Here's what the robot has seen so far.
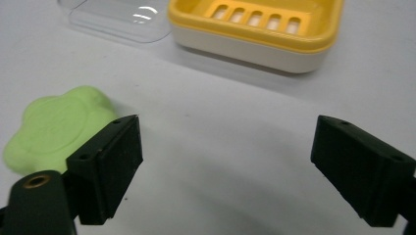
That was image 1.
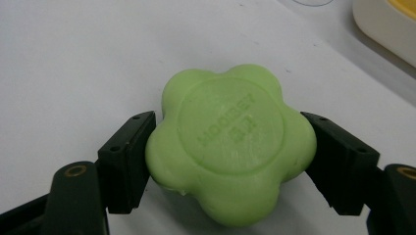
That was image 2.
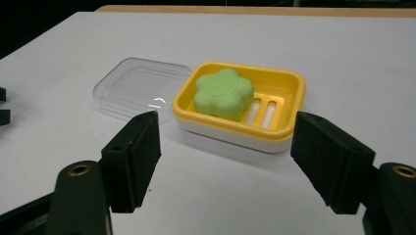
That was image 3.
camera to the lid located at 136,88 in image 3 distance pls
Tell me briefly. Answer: About 0.318 m.
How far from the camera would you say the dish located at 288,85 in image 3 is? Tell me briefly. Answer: It's 0.237 m away.
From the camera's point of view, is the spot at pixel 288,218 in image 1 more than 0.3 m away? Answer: No
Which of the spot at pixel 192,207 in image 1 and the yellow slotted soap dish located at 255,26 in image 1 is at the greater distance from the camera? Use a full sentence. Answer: It's the yellow slotted soap dish located at 255,26 in image 1.
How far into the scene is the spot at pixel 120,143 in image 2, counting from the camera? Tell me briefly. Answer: Looks like 0.069 m.
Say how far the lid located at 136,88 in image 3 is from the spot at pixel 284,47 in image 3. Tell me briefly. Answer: 0.232 m
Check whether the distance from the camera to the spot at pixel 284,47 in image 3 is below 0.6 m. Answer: Yes
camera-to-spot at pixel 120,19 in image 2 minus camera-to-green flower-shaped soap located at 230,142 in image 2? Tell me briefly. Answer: About 0.063 m further away.
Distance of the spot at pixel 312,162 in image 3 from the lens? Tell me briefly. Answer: That's 0.084 m.
